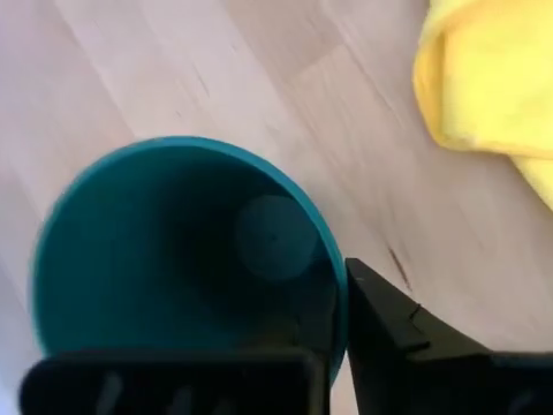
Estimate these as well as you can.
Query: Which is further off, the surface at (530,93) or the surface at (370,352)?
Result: The surface at (530,93)
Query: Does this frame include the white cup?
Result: No
